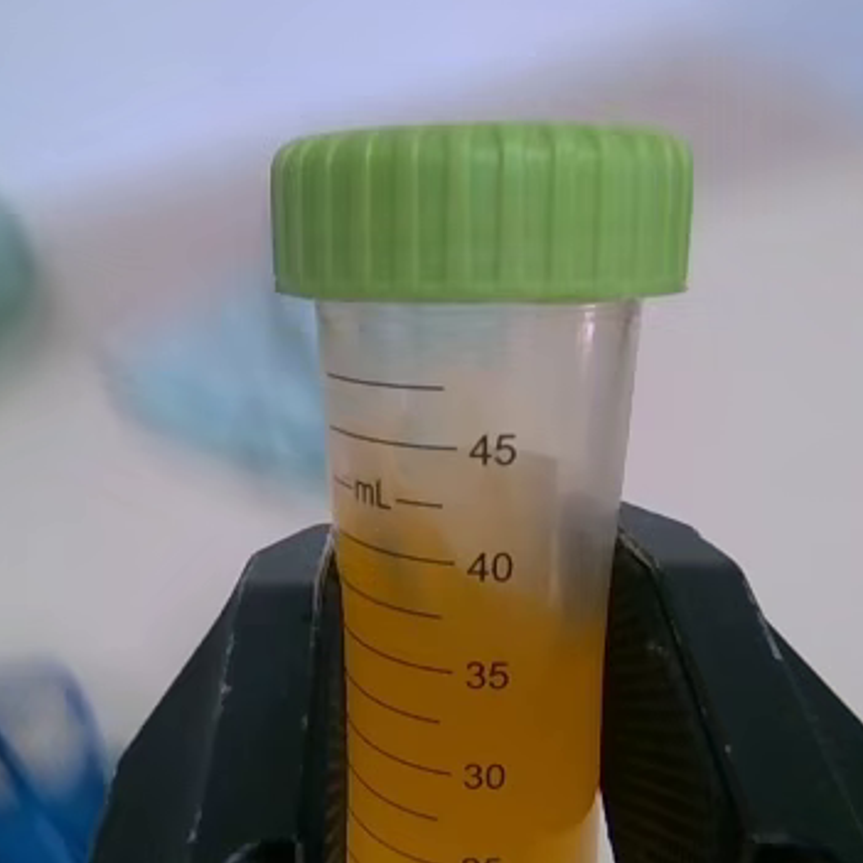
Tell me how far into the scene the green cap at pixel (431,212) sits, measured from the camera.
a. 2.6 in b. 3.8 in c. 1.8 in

a.

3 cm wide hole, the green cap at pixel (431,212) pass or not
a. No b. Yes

b.

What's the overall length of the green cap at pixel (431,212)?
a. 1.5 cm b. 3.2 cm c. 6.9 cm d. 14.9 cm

b.

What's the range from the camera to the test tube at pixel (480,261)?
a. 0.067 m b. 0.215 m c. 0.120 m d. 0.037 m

a.

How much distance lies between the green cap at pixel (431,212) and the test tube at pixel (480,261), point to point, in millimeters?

5 mm.

